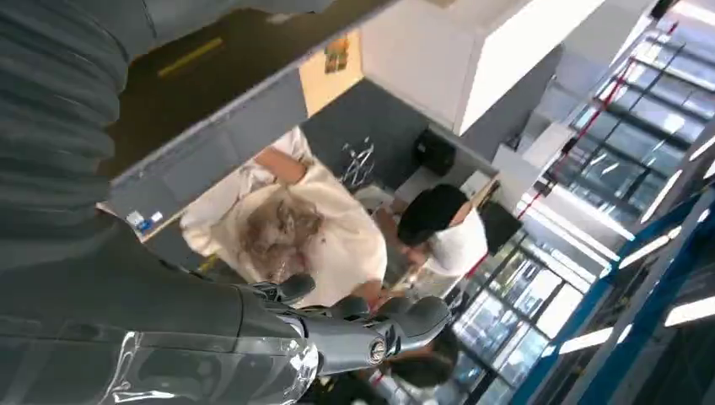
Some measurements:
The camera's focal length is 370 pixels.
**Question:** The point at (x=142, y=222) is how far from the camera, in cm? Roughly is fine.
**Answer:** Maybe 57 centimetres.

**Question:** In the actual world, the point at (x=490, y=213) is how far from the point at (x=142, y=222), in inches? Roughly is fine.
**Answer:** The distance is about 115 inches.

